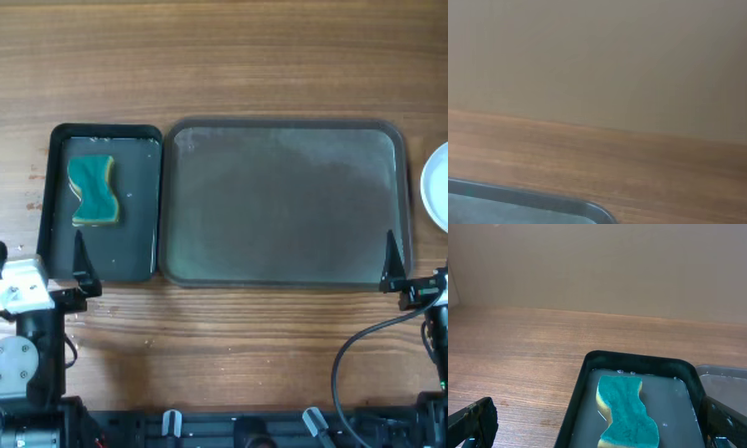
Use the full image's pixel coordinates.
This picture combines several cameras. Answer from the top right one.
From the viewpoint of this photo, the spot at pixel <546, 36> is 57.3 cm away.
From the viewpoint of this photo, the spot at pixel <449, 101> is 62.8 cm away.
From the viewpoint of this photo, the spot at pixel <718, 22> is 55.4 cm away.
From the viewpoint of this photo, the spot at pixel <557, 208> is 38.3 cm away.
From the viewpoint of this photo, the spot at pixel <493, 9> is 55.9 cm away.
